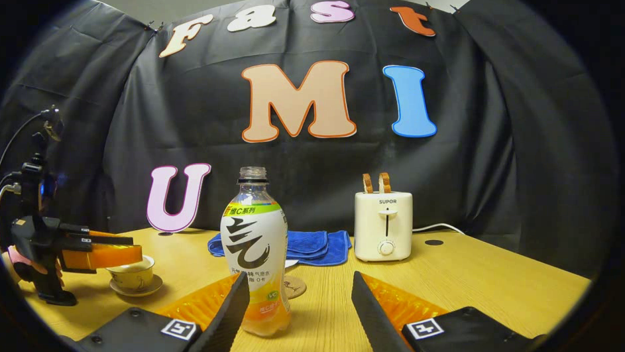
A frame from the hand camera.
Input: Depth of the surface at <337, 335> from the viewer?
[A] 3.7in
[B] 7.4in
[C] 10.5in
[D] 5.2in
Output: B
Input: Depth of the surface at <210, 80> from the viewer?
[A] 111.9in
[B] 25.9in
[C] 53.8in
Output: B
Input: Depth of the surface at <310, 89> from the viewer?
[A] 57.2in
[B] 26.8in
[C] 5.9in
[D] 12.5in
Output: B
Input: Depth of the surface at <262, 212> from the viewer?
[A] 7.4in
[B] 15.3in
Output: A
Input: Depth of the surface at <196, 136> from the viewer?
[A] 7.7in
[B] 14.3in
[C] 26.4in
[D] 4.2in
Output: C
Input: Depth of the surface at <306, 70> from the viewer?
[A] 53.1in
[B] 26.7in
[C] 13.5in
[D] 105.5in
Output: B
